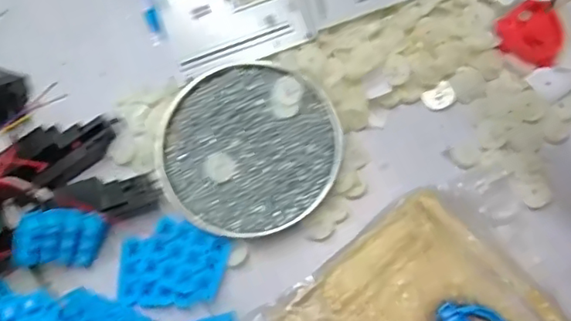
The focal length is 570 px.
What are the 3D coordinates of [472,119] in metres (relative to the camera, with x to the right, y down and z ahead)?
(0.147, -0.032, 0.450)

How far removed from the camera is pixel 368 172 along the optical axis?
0.448 metres

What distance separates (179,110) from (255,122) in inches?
2.41

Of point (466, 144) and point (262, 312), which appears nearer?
point (262, 312)

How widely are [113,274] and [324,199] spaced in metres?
0.174

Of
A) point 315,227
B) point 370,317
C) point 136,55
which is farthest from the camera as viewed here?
point 136,55

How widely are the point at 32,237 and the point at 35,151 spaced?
0.073 m

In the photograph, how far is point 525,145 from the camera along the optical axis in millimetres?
438

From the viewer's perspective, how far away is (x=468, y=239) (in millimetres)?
394

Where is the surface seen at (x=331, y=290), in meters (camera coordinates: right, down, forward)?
(0.032, 0.091, 0.397)

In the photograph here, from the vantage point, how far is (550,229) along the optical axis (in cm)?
42.3

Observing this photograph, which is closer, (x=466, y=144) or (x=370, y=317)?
(x=370, y=317)

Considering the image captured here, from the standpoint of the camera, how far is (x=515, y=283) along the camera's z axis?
15.02 inches

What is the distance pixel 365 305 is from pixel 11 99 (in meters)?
0.323

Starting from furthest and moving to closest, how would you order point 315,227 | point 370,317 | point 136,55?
point 136,55 → point 315,227 → point 370,317

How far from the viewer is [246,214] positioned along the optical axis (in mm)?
433

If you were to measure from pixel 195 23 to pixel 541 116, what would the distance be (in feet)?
0.937

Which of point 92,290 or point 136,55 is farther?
point 136,55

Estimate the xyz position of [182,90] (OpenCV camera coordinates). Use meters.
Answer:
(-0.082, -0.056, 0.456)

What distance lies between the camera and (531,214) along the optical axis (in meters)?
0.424

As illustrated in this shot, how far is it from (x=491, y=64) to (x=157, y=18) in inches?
10.84

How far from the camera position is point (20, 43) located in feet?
1.659

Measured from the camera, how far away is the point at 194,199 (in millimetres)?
436
